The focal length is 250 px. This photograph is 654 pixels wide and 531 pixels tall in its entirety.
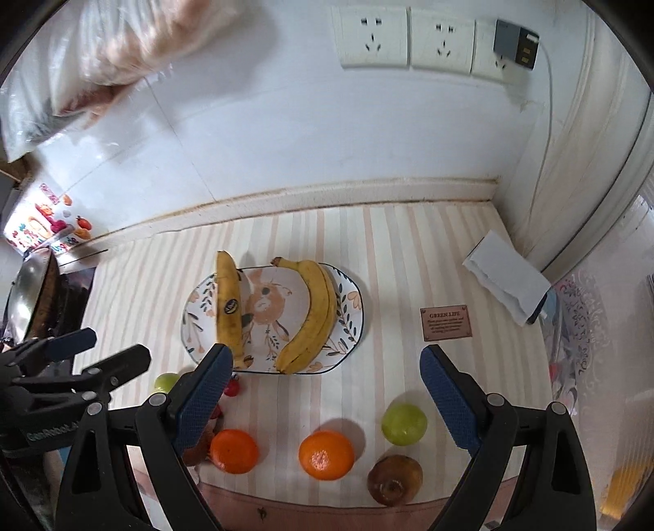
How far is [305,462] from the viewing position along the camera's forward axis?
228 millimetres

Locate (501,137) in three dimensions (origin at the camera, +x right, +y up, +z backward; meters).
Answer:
(0.299, 0.237, -0.300)

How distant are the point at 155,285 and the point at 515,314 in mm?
650

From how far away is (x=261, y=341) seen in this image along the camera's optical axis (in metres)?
0.34

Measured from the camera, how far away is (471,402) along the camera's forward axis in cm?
6.6

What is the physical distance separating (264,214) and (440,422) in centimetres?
46.1

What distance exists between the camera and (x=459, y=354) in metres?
0.30

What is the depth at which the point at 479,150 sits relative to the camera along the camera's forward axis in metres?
0.34

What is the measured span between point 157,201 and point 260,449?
0.50m

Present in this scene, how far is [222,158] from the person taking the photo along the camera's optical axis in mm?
365

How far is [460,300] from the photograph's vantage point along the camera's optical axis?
33.7 cm

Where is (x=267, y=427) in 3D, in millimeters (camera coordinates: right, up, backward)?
(-77, -201, -290)

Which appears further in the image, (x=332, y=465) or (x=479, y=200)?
(x=479, y=200)

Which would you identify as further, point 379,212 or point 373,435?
point 379,212

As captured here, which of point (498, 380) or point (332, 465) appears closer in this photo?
point (332, 465)

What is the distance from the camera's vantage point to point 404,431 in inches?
8.77

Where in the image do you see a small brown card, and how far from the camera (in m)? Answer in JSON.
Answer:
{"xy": [446, 323], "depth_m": 0.325}

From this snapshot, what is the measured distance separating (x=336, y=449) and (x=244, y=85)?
0.46 m
